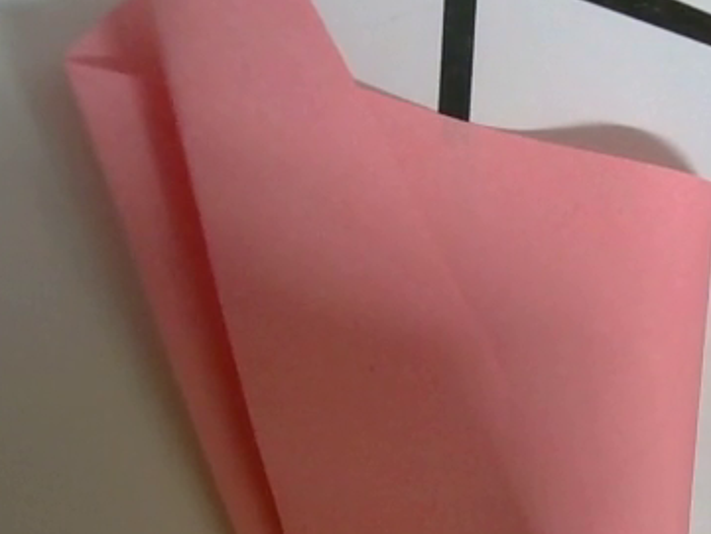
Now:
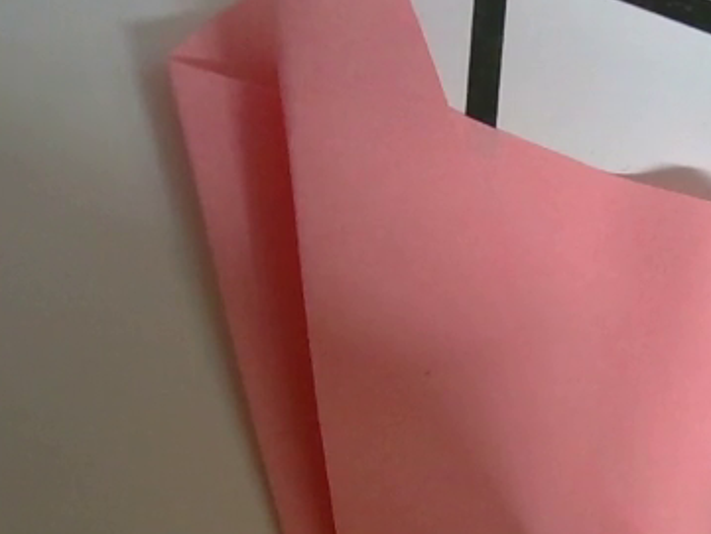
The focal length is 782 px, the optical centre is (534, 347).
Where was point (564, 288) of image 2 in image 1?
[539, 285]
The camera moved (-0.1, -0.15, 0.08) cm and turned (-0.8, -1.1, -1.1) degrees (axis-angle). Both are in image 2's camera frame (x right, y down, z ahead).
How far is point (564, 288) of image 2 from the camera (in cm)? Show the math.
Match in image 1: (539, 285)
Lens distortion: small
With the camera's turn undone = (539, 285) rotated by (0.8, 1.1, 1.1) degrees = (555, 274)
Parallax in y = 274 − 288 = -14 px
Pixels from centre = 274 − 347 = -73 px
Depth = (focal length × move down − pixels from centre × move ahead) ÷ parallax = (782 × (-0.15) − (-73) × 0.08) ÷ (-14) = (-117.3 − (-5.84)) ÷ (-14) = -111.46 ÷ (-14) = 8.0 cm
